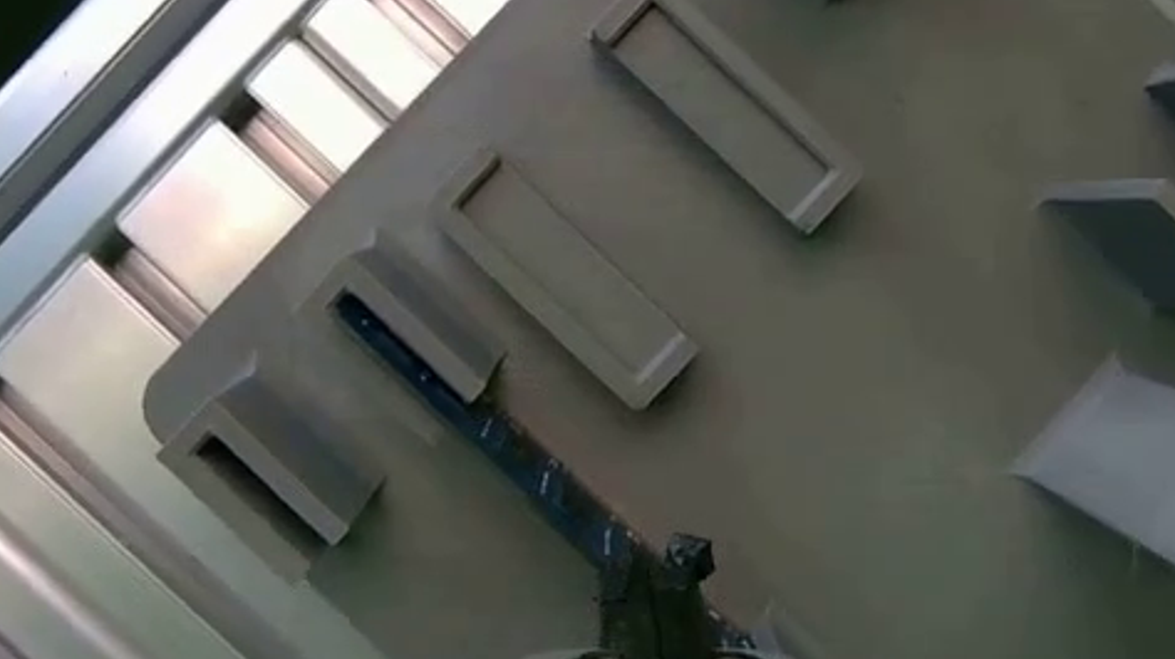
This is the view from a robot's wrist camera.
Roughly how long would you say the grey plastic holder at (655, 35) is in millimeters? Number only.
=> 57
how wide the grey plastic holder at (655, 35) is in millimeters? Number only.
=> 18
distance from camera to the grey plastic holder at (655, 35) in millimeters? Number only.
=> 191
